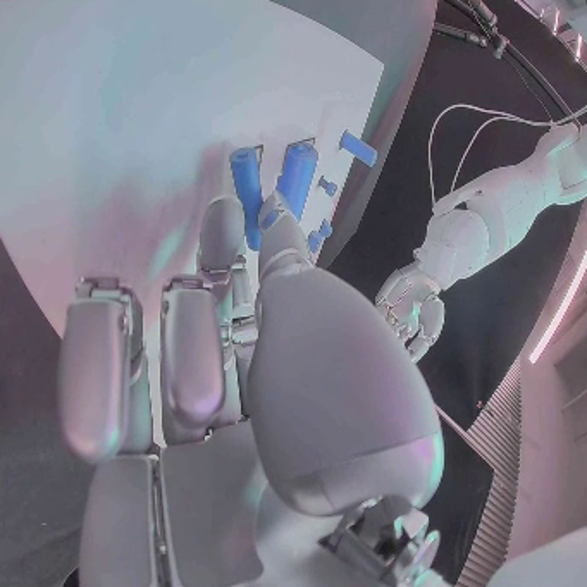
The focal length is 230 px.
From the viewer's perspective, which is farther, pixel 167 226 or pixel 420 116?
pixel 420 116

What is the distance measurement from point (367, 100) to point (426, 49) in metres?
0.454

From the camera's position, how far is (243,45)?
91mm

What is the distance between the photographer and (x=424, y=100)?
541 millimetres

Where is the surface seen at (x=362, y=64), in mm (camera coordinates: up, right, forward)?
(205, 81, 207)

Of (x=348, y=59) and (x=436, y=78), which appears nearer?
(x=348, y=59)

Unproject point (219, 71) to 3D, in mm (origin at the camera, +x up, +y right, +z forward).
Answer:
(86, -35, 89)

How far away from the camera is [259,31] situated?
9.2cm

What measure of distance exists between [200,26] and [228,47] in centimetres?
1.9

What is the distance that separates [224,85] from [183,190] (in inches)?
1.95

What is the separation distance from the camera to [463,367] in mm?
823

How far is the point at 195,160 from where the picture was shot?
4.22 inches

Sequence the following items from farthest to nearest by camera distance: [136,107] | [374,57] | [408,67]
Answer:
[408,67], [374,57], [136,107]

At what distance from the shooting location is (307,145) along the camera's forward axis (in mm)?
162

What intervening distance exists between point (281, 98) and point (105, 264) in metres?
0.136

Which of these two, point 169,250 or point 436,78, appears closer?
point 169,250

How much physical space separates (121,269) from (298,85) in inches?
6.02

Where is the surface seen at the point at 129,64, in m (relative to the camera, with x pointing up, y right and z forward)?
(0.067, -0.059, 0.055)

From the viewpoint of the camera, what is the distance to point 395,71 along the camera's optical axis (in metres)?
0.314

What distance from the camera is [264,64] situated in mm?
109

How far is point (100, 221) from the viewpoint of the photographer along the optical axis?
0.076 m

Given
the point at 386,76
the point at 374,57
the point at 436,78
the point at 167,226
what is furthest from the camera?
the point at 436,78

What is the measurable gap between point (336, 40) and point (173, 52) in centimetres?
15.1
